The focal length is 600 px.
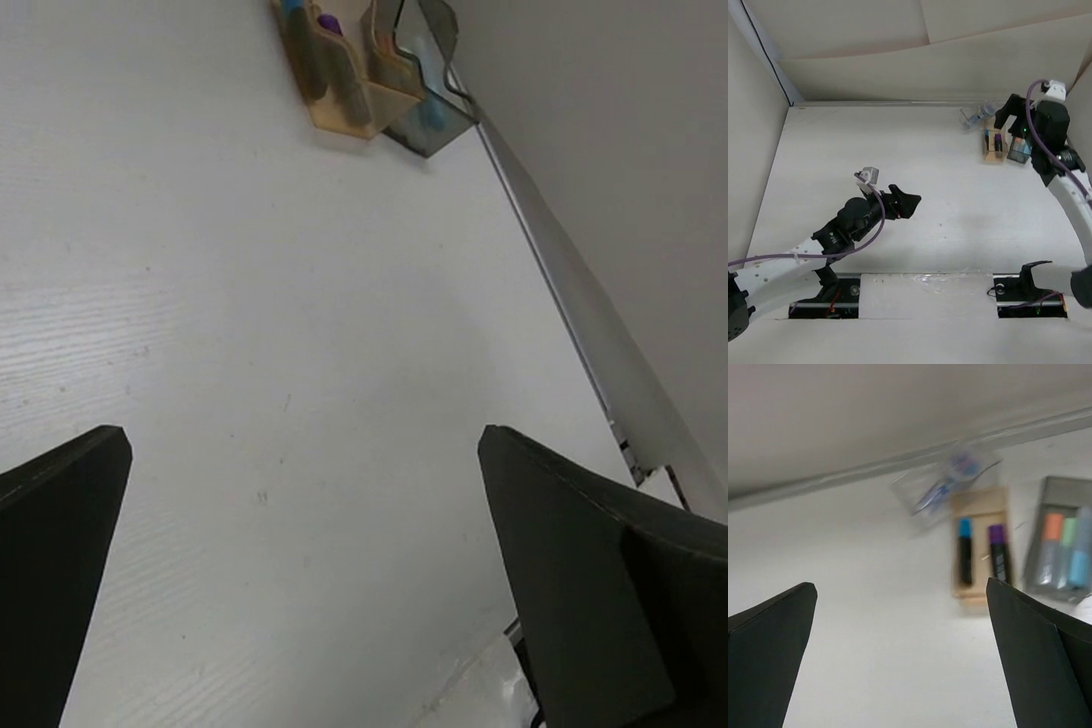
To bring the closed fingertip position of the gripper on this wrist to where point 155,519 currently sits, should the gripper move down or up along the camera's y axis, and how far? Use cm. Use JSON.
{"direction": "down", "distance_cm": 5.9}

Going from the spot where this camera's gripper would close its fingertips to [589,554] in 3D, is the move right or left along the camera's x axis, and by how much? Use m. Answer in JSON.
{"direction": "right", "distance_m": 0.050}

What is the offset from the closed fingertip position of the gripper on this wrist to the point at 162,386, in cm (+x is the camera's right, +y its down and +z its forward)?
(-9.4, -0.6, 16.8)

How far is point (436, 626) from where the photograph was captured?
392 millimetres

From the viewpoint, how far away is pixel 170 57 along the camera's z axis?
412 millimetres

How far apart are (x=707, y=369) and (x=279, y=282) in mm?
532

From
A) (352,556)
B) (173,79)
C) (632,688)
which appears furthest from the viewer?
(173,79)

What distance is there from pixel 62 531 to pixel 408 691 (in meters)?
0.311

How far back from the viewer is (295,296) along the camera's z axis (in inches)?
16.19

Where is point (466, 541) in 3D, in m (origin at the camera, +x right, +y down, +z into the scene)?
(0.075, 0.132, 0.442)

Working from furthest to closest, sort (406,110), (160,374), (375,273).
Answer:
(406,110) > (375,273) > (160,374)

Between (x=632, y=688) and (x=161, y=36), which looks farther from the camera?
(x=161, y=36)

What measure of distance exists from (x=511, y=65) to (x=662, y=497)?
0.556 m

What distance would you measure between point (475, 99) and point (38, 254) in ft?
2.181

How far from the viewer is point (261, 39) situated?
19.40 inches

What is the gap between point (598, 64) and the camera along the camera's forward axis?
70.7cm

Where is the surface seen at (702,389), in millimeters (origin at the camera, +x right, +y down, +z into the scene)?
(386, 31, 698)

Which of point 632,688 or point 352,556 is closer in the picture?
point 632,688

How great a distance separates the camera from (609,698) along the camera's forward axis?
0.285 feet

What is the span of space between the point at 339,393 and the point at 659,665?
1.110 ft

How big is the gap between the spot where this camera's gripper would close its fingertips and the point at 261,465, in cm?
20.3

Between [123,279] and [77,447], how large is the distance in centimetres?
22.5

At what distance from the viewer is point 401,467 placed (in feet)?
1.388

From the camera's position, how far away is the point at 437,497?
0.438 meters

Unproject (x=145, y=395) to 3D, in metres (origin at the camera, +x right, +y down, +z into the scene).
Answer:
(-0.116, 0.017, 0.309)

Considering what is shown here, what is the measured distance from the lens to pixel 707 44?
64.4 centimetres

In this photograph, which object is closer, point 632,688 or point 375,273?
point 632,688
